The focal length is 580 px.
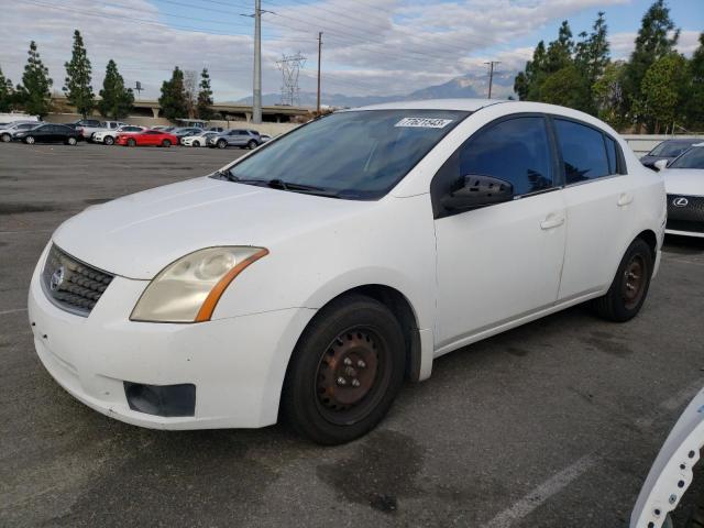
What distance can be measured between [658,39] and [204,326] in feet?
167

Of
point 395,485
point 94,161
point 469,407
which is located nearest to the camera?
point 395,485

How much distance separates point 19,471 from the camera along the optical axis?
2479mm

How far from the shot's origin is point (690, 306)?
17.3 feet

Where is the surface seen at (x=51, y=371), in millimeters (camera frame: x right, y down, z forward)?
(-1385, 494, 2660)

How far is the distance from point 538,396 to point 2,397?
295 cm

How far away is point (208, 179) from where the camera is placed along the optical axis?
371cm

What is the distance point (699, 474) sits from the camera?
96.0 inches

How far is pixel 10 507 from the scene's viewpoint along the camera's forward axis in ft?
7.39

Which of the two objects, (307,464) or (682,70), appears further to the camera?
(682,70)

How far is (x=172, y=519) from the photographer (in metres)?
2.21

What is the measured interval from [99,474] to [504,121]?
2.83 meters

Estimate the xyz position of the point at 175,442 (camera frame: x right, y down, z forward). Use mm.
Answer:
(-835, 846, 2734)

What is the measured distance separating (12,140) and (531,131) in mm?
38064

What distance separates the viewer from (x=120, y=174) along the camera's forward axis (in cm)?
1673

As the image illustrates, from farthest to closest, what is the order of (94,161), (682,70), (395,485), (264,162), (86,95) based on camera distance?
(86,95)
(682,70)
(94,161)
(264,162)
(395,485)

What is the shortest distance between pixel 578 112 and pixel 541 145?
0.74 meters

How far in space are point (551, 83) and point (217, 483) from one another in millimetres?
56087

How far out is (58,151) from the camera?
91.5 ft

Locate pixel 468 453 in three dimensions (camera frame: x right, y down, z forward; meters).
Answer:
(0.55, 0.89, 2.71)

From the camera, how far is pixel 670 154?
42.6 ft

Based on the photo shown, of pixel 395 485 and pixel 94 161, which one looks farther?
pixel 94 161

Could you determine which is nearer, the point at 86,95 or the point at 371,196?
the point at 371,196
